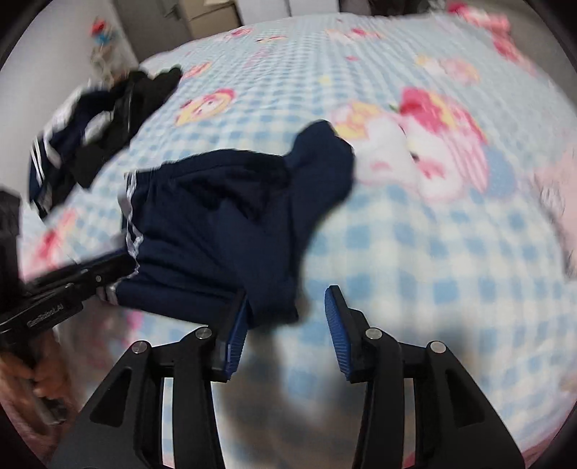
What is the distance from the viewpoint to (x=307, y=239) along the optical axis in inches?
5.26

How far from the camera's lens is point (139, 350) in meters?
0.061

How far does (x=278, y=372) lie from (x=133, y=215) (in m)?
0.158

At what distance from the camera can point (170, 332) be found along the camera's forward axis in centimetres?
12.2

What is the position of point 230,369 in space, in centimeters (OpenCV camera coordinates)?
(-2.0, 4.7, 6.7)

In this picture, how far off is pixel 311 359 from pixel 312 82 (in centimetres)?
33.6

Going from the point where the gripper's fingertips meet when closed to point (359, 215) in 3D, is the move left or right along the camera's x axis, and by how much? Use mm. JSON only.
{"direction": "right", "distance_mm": 42}

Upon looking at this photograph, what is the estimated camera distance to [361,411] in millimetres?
76

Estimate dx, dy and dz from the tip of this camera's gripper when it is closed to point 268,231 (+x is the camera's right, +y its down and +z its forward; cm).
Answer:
(-1.2, -3.9, 0.2)

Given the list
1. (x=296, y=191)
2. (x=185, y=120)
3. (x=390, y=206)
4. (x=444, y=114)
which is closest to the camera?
(x=390, y=206)

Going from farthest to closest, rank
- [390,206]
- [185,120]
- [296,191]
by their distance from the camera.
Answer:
1. [185,120]
2. [296,191]
3. [390,206]

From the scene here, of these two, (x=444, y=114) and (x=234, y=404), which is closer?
(x=234, y=404)

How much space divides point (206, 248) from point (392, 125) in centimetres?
20.8

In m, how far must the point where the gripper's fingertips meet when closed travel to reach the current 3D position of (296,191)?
0.068

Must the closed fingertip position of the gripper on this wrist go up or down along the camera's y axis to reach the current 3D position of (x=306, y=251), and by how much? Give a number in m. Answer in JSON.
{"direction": "up", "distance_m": 0.027}

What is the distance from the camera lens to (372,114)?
204 mm

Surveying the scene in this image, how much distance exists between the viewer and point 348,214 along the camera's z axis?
13.4 cm

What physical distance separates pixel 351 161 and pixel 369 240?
70mm

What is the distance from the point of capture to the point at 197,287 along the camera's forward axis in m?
0.132

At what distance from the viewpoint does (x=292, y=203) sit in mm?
141

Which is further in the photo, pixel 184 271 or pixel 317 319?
pixel 184 271

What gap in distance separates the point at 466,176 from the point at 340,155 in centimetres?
11.5

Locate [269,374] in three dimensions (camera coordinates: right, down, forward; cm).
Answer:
(-0.9, 7.3, 10.1)

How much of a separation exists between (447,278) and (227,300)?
13.0 cm

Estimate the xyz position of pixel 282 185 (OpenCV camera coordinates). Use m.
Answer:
(-0.003, -0.034, 0.148)

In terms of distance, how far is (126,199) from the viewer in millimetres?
150

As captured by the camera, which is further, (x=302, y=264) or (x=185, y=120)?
(x=185, y=120)
